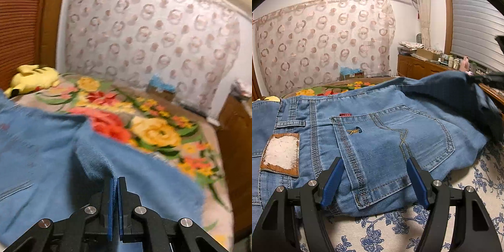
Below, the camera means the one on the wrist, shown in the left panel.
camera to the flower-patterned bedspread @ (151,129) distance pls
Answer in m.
Roughly 0.941 m.

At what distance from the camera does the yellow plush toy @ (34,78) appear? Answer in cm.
89.1 cm, roughly.

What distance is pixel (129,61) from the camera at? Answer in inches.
Depth: 69.4 in.

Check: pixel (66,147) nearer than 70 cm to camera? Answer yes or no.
yes

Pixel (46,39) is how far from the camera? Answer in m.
Somewhere near 1.073 m.

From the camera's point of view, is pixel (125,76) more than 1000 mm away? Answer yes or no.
yes

